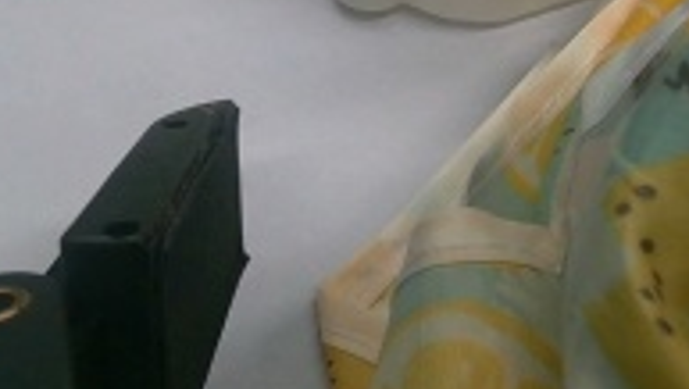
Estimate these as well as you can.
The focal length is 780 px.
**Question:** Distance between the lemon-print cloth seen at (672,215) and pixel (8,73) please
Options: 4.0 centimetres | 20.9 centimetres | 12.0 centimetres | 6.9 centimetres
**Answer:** 12.0 centimetres

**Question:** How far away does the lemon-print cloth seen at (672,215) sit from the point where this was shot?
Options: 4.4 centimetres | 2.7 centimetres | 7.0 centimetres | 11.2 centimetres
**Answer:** 7.0 centimetres

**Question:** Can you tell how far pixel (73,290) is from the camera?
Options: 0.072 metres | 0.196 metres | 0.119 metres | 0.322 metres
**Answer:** 0.072 metres

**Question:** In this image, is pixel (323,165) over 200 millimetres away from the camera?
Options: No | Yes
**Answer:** No

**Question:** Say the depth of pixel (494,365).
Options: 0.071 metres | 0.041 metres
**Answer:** 0.071 metres

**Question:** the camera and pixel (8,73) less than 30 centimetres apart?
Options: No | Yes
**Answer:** Yes

